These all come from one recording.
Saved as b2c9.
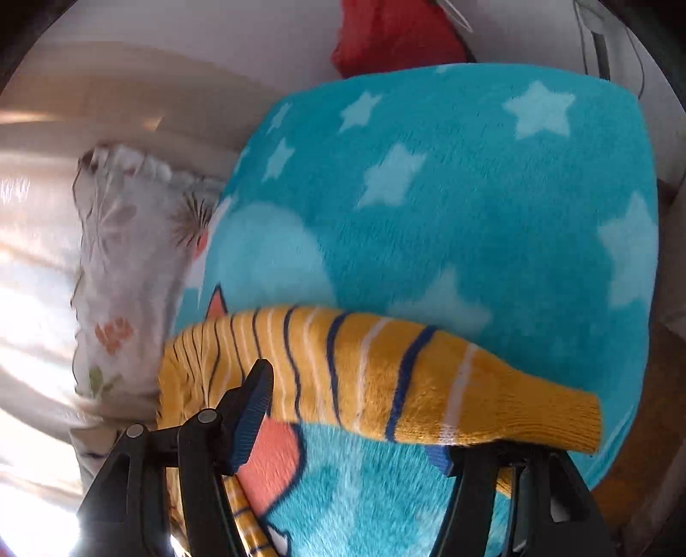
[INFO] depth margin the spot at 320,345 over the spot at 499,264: 0.02 m.
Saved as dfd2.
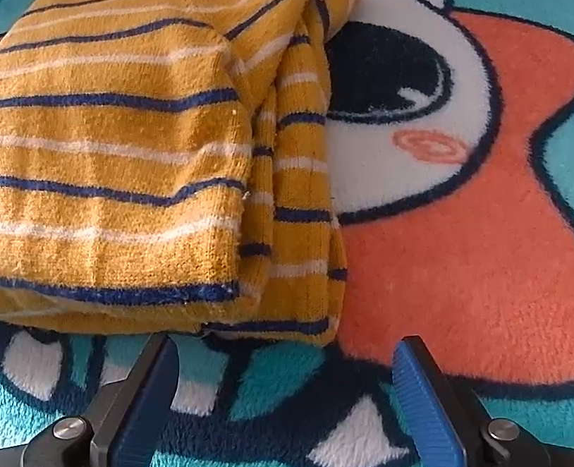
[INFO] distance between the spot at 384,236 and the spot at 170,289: 0.11 m.
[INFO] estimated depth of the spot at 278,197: 0.16 m.
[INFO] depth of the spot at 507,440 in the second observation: 0.07 m.
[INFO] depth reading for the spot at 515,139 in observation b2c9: 0.10 m.
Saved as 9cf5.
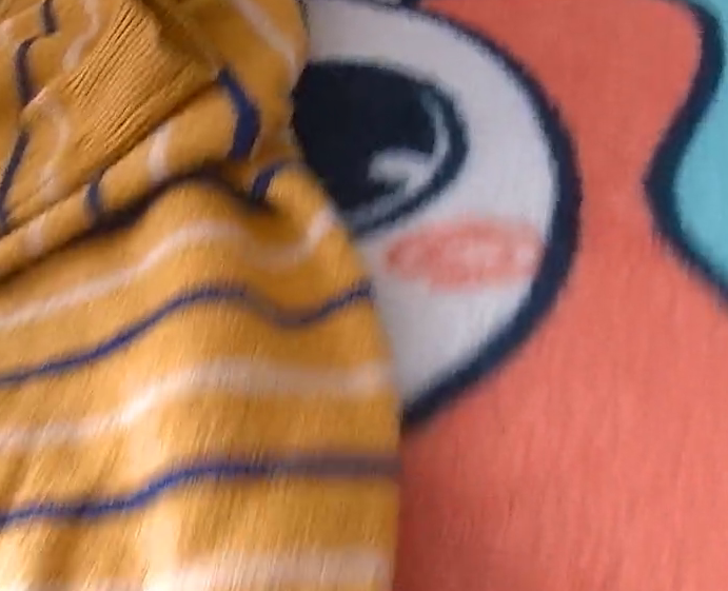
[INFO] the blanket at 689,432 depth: 0.13 m.
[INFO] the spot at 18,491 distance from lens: 0.13 m.
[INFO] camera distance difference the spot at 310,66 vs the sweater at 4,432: 0.08 m.
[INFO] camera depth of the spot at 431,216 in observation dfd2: 0.19 m.
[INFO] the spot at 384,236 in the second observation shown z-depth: 0.19 m.
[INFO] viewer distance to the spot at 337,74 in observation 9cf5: 0.21 m.
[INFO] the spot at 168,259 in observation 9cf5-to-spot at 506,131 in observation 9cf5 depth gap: 0.04 m.
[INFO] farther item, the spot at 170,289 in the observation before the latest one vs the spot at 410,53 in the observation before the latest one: The spot at 410,53 in the observation before the latest one.
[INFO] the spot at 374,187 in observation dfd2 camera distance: 0.20 m.
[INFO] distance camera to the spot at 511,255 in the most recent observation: 0.16 m.
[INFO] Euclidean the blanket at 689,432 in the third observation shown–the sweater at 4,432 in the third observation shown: 0.16 m.
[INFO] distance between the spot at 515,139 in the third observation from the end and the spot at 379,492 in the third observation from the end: 0.20 m.
